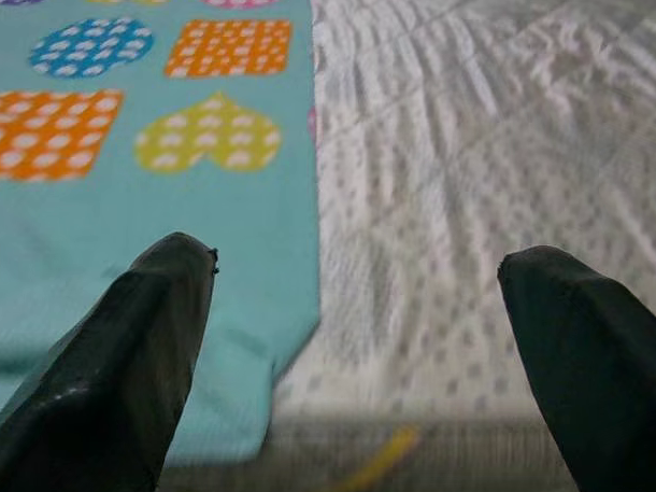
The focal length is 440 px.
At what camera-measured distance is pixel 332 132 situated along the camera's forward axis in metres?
0.41

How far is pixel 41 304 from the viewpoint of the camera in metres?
0.27

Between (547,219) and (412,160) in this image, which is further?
(412,160)

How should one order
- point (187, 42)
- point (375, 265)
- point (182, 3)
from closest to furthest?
point (375, 265) < point (187, 42) < point (182, 3)

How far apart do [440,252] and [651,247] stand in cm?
16.1

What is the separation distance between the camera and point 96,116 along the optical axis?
16.35 inches

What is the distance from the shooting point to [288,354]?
0.26 metres

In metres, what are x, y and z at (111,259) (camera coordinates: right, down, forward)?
(-0.151, 0.010, 0.306)

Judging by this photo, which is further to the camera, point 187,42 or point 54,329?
point 187,42

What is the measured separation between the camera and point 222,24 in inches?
21.73

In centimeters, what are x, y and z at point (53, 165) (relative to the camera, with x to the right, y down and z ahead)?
(-23.3, -6.8, 36.9)

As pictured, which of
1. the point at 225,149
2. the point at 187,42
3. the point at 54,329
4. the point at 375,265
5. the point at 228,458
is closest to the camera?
the point at 228,458

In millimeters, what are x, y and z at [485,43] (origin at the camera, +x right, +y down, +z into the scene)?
(194, -249, 541)

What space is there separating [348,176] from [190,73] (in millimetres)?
230

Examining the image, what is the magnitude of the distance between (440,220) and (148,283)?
11.76 inches

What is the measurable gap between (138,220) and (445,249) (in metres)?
0.23

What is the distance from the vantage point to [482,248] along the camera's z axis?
1.078 feet

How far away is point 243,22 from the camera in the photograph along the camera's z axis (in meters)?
0.56

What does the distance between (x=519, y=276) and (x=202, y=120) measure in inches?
15.07

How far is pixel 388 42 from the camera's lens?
534 millimetres

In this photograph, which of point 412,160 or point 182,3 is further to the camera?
point 182,3

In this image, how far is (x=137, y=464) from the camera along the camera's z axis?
66 millimetres

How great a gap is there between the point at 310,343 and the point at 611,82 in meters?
0.46
